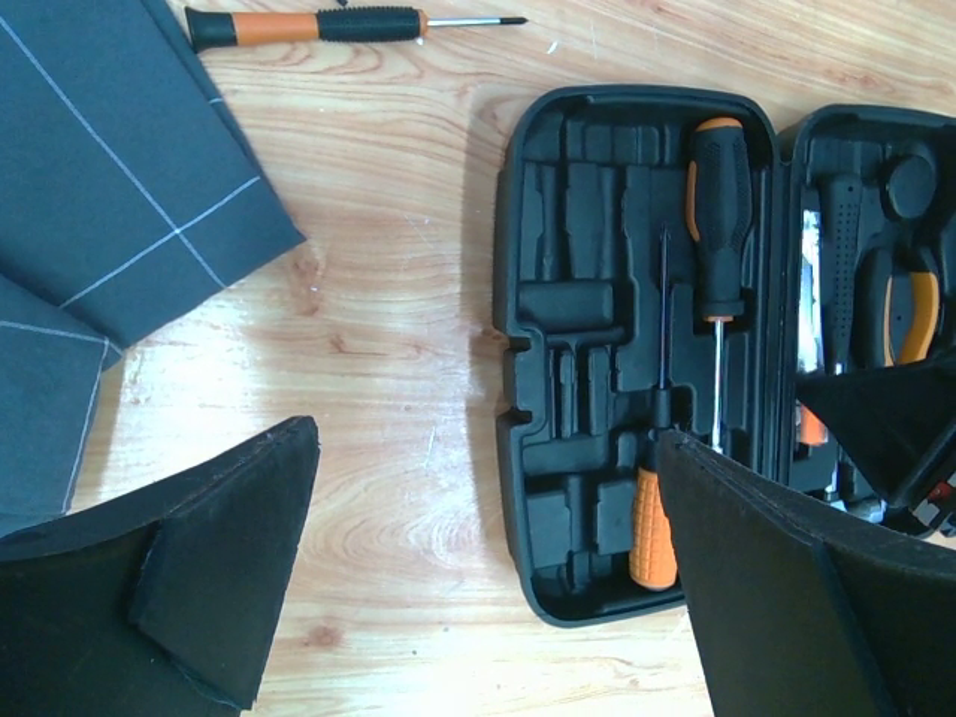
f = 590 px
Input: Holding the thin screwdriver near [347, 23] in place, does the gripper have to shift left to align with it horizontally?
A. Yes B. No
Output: A. Yes
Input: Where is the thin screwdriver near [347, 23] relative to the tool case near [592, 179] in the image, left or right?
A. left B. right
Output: A. left
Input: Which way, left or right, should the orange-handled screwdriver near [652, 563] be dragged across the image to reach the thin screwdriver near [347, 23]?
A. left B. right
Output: A. left
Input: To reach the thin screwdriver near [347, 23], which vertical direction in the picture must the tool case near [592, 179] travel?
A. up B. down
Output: A. up
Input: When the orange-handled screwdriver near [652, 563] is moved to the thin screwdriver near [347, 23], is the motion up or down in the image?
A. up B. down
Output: A. up
